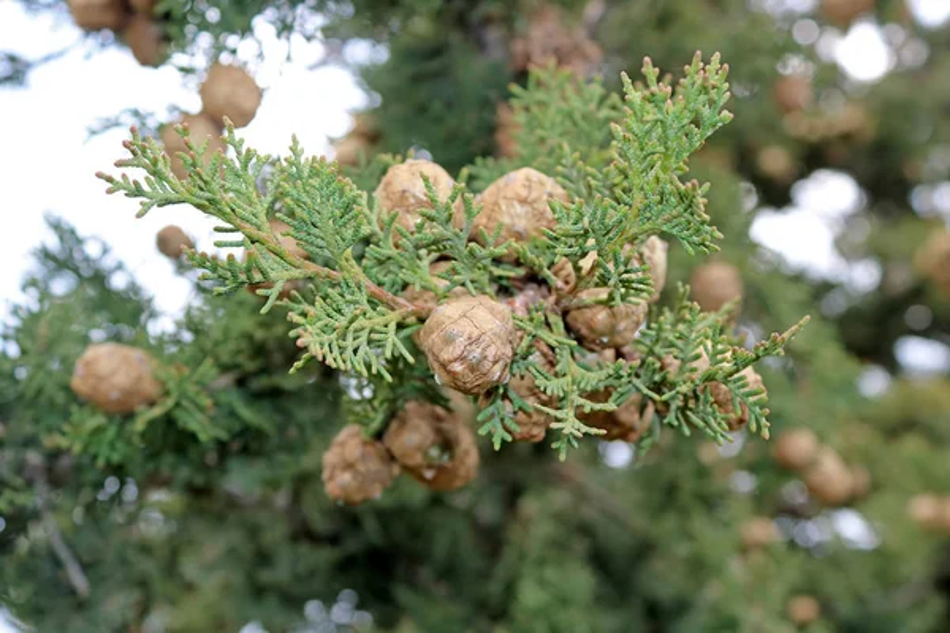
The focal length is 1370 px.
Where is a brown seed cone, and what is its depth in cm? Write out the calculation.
Pixel: (469, 344)
Edges: (469, 394), (471, 296)
Span in the image = sqrt((471 - 469)^2 + (394 - 296)^2) = 98 px
Physical span: about 2.8 cm
Depth = focal length * physical span / span in the image = 1370 * 2.8 / 98 = 39.1 cm
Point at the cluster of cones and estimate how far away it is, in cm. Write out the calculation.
Pixel: (402, 451)
Edges: (323, 473), (474, 437)
Span in the image = sqrt((474 - 323)^2 + (473 - 437)^2) = 155 px
Physical span: about 5.2 cm
Depth = focal length * physical span / span in the image = 1370 * 5.2 / 155 = 46.0 cm
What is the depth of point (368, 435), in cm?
45.9
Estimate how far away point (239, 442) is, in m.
0.577
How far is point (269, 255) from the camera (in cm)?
38.7
